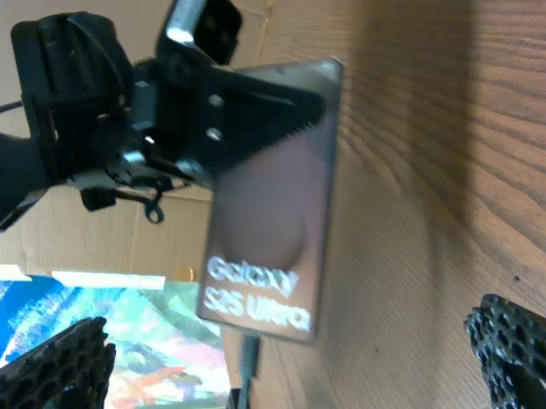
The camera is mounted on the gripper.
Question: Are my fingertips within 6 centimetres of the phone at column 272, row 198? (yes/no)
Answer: no

